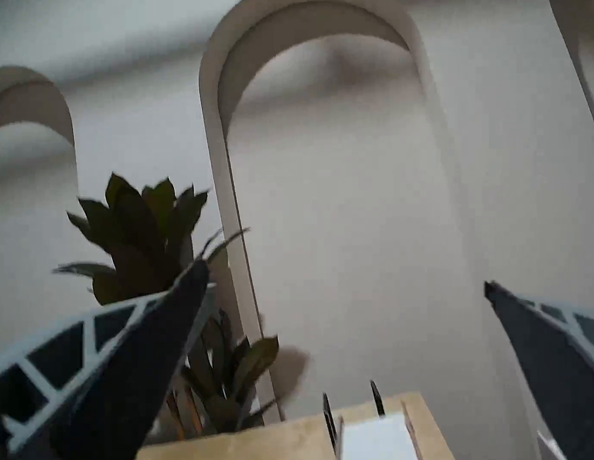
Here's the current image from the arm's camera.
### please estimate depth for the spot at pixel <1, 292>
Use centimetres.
Roughly 172.1 centimetres.

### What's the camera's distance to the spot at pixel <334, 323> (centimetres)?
Approximately 151.7 centimetres.

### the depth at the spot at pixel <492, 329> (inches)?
Close to 53.8 inches.

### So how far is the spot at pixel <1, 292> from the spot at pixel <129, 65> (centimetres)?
About 108.1 centimetres apart.

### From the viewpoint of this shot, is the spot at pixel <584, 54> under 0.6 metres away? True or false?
false

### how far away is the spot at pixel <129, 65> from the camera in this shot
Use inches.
Approximately 58.4 inches.

